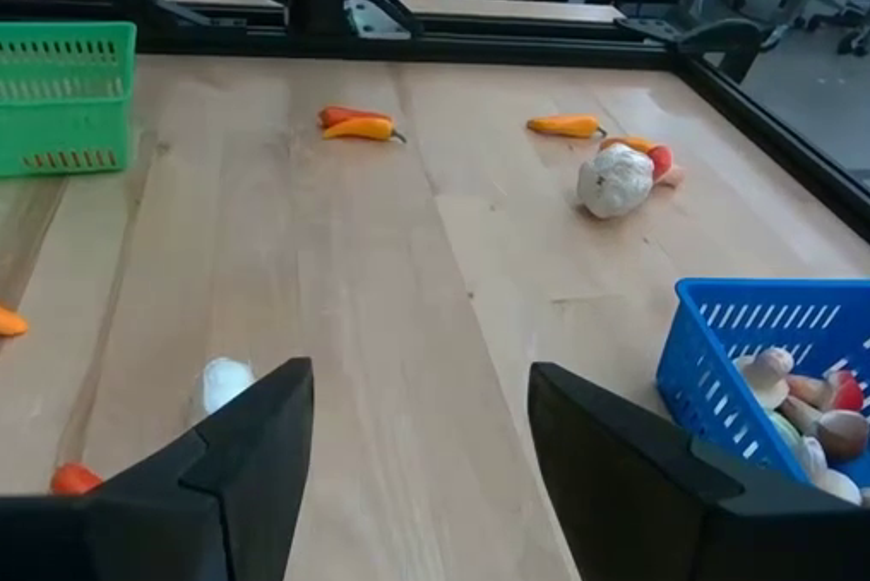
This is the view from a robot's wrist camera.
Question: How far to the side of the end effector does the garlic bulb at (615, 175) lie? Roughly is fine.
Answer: right: 141 millimeters

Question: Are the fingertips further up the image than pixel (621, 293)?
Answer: no

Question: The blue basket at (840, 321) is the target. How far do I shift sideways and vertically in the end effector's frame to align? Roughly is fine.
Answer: right: 216 millimeters, down: 54 millimeters

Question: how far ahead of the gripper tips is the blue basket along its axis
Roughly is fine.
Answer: 149 millimeters

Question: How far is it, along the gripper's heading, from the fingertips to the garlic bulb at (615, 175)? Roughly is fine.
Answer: 257 millimeters

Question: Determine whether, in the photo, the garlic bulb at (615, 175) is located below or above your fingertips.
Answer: above

